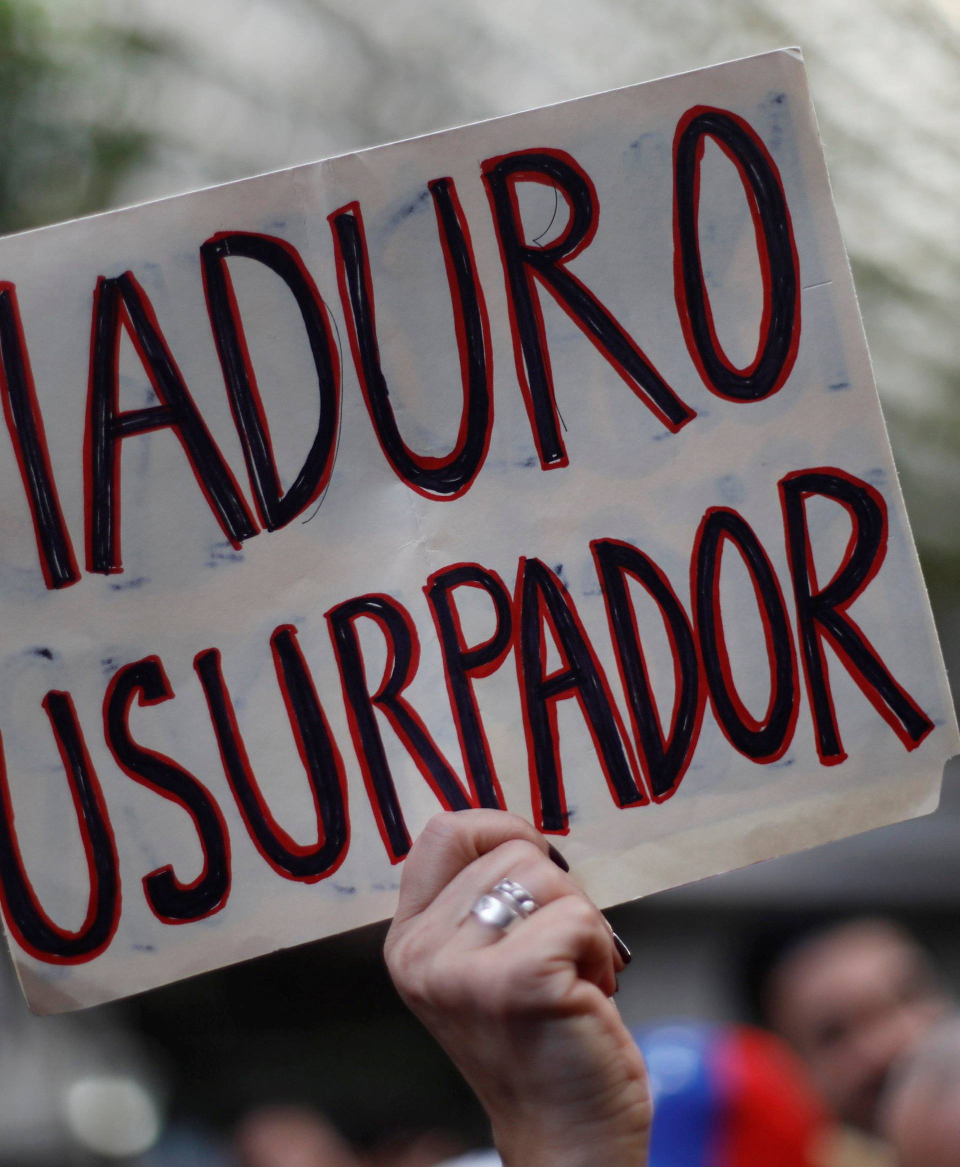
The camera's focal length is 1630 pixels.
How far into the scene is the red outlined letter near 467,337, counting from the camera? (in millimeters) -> Estimated at 574 millimeters.
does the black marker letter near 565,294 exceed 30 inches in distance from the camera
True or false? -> false
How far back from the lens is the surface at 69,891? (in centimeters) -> That's 56.9 centimeters.
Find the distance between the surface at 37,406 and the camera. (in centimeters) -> The surface at 37,406 sits about 56.6 centimeters away.
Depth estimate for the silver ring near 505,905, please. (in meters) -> 0.512 meters.
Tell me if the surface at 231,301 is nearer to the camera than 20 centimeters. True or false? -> false
